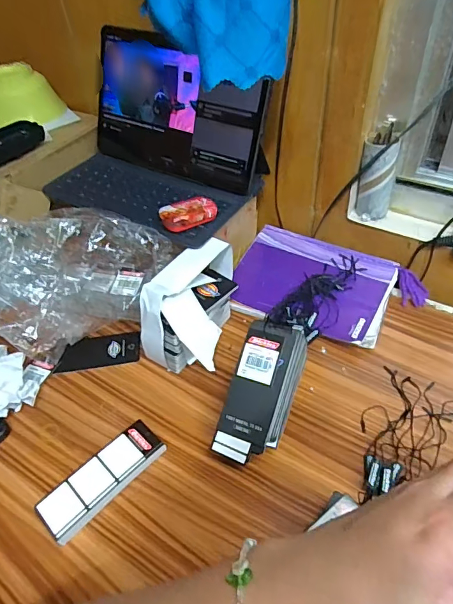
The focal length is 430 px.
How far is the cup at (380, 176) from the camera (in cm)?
54.4
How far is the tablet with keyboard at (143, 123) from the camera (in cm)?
55.1
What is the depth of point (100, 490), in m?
0.395
